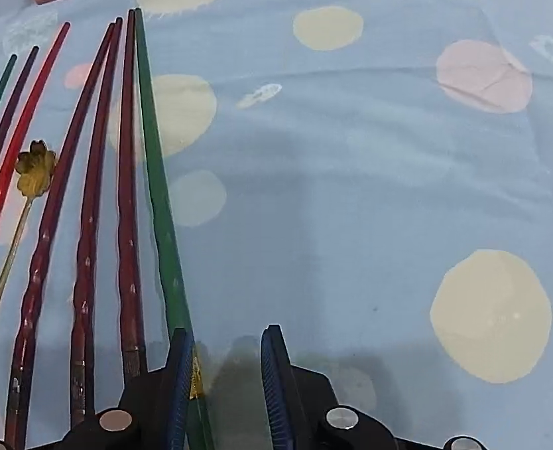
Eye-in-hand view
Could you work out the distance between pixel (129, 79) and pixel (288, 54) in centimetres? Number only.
8.1
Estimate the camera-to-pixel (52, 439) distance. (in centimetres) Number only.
12.4
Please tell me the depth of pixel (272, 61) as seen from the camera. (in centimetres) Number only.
18.4
